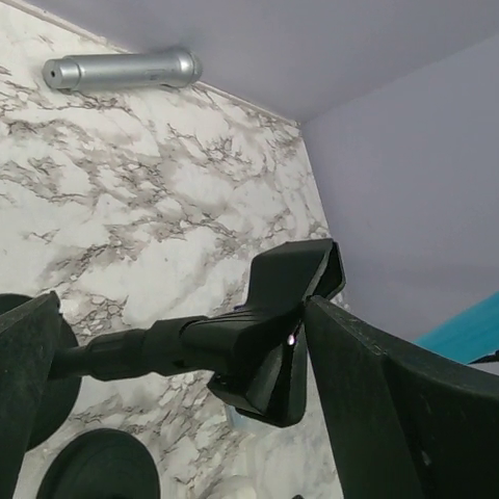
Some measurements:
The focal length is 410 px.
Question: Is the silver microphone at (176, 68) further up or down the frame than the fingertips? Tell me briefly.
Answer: The silver microphone at (176, 68) is further up in the frame.

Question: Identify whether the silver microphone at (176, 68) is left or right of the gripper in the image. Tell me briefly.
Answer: Left for the silver microphone at (176, 68).

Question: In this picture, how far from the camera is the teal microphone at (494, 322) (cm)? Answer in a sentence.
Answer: The camera is 27.8cm from the teal microphone at (494, 322).

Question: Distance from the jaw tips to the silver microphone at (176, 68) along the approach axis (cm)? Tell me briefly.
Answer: Looks like 40.5cm.

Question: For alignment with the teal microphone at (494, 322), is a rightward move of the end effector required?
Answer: yes

